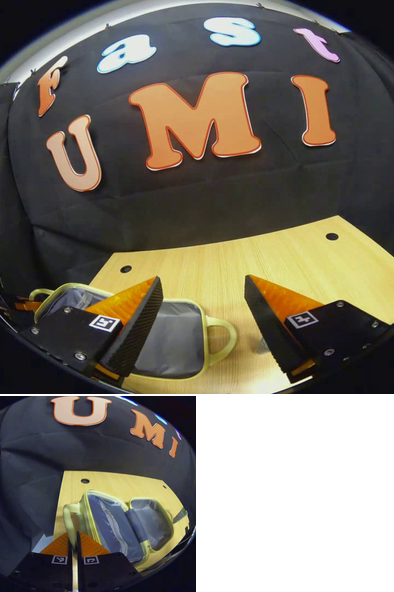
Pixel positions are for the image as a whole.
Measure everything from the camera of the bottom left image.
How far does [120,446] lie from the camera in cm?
50.4

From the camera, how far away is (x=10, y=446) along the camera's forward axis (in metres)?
0.238

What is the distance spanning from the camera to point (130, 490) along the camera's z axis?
55.1cm

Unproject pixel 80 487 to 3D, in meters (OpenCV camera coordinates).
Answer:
(-0.093, -0.041, 0.461)

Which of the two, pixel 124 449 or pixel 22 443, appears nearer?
pixel 22 443

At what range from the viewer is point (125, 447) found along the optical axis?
512 millimetres

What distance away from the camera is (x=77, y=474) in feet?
1.821

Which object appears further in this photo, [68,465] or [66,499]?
[68,465]

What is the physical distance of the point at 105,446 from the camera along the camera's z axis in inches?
19.45

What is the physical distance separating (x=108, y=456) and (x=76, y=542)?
0.597m

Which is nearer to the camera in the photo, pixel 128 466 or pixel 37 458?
pixel 37 458

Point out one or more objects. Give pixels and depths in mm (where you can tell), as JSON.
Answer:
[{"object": "table", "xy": [118, 483], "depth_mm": 577}, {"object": "suitcase handle", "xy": [68, 524]}]

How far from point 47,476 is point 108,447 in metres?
0.479

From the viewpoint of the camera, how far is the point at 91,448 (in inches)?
19.26

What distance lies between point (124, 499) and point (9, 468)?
0.718 metres

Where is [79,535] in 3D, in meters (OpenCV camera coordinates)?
(-0.025, 0.072, 0.118)

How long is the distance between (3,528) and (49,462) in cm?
63.0

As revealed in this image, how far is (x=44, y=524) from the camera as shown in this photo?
641mm
